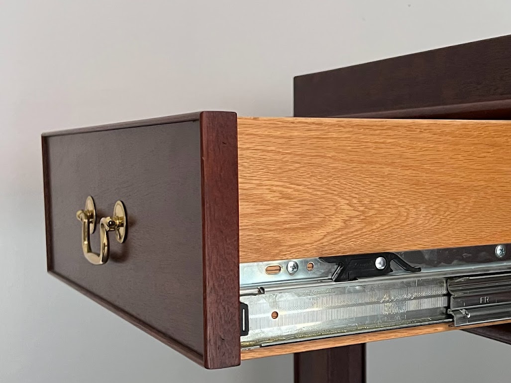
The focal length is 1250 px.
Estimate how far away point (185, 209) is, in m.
0.879
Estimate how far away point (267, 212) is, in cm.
87.6
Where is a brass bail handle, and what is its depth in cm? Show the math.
Location: (104, 230)
Edges: (91, 263), (118, 200)
Size in the image = √((118 − 91)² + (263 − 200)²) = 69 px
Actual size ≈ 5.6 cm
Distance from the camera = focal length × actual size / size in the image = 1250 × 5.6 / 69 = 101.4 cm
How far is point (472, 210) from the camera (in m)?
0.979
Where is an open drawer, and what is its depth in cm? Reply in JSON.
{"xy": [317, 227], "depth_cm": 90.3}
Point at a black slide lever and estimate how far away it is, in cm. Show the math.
Location: (365, 265)
Edges: (321, 259), (418, 267)
Size in the image = √((418 − 321)² + (267 − 259)²) = 97 px
Actual size ≈ 7.2 cm
Distance from the camera = focal length × actual size / size in the image = 1250 × 7.2 / 97 = 92.8 cm
